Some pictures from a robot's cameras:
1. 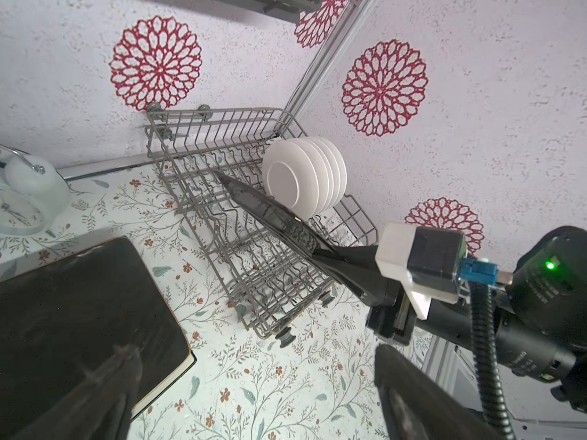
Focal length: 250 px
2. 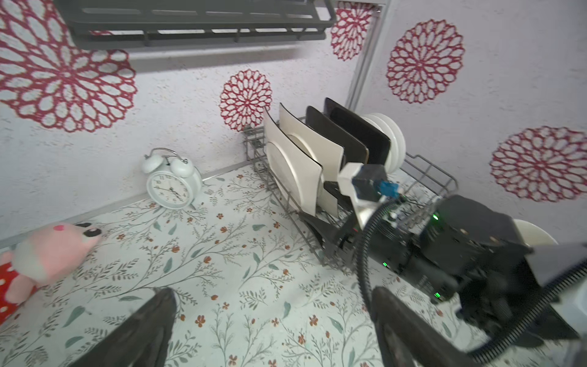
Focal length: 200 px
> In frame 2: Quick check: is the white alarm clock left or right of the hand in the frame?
Left.
